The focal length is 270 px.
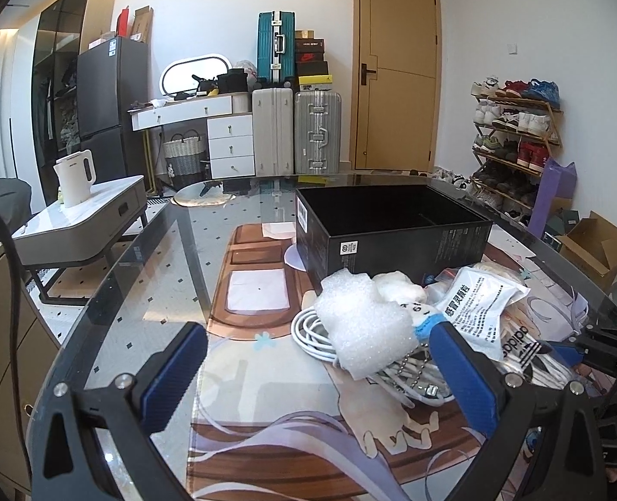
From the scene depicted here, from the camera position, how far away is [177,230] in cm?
37.6

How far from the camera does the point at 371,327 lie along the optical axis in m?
0.11

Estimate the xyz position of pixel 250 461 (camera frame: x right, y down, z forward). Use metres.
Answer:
(-0.034, 0.117, 0.111)

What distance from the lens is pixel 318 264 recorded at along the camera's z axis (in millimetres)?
215

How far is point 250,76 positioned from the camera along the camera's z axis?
65.87 inches

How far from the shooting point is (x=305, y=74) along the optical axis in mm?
1672

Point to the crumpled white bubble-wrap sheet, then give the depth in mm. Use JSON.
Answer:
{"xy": [362, 327], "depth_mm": 116}

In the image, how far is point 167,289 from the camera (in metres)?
0.25

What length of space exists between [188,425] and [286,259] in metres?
0.20

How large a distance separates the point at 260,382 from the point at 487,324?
156mm

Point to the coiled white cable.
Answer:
[321,339]

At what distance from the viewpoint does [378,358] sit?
111mm

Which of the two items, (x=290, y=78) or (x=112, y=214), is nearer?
(x=112, y=214)

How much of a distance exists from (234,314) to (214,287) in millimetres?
50

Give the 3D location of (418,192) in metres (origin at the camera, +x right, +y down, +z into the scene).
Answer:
(0.133, -0.070, 0.297)

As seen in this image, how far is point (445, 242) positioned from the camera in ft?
0.69

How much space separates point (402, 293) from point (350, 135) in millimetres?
2411

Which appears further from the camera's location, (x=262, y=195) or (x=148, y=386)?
(x=262, y=195)

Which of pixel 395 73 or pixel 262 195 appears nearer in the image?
pixel 262 195
